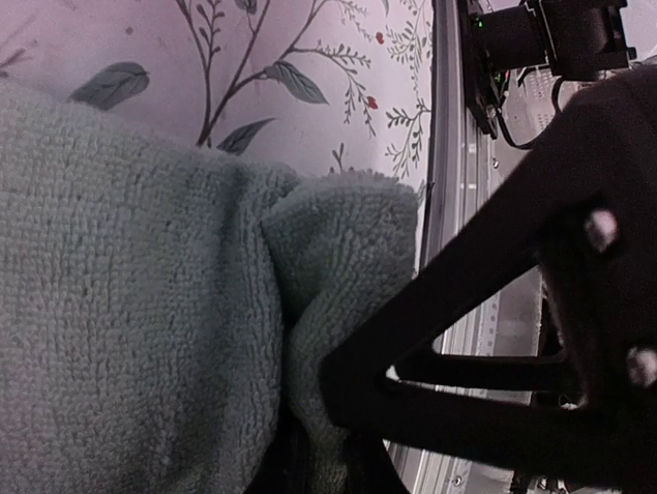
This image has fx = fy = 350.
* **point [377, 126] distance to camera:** 0.152 metres
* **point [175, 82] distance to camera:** 0.080 metres
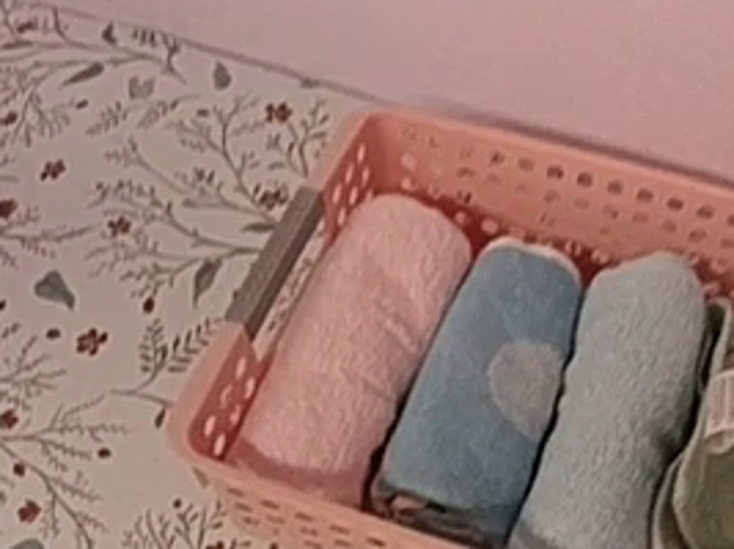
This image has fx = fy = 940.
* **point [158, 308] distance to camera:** 0.489 metres
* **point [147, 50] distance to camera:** 0.633 metres
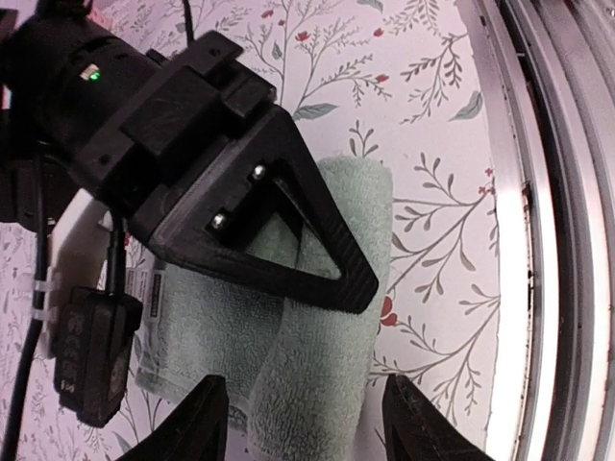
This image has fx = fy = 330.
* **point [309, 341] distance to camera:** 0.116 metres
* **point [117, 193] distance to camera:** 0.082 metres
